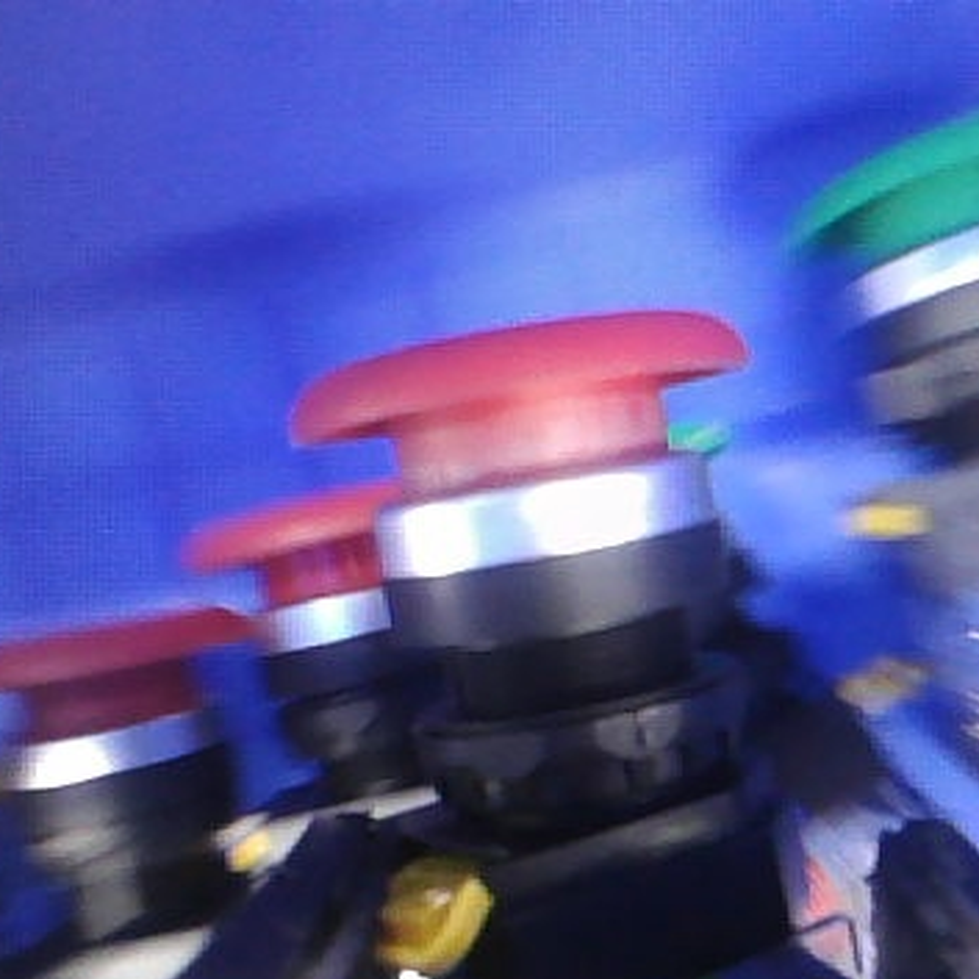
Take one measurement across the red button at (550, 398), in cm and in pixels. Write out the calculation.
Physical size: about 3.8 cm
Edges: (302, 443), (744, 363)
Apparent size = sqrt((744 - 302)^2 + (443 - 363)^2) = 449 px
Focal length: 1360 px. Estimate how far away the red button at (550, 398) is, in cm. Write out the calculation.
Distance = focal length * physical size / apparent size = 1360 * 3.8 / 449 = 11.5 cm
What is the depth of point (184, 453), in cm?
19.7
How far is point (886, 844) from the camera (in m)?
0.110
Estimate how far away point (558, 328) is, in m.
0.107
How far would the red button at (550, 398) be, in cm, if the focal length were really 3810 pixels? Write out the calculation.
Distance = focal length * physical size / apparent size = 3810 * 3.8 / 449 = 32.2 cm
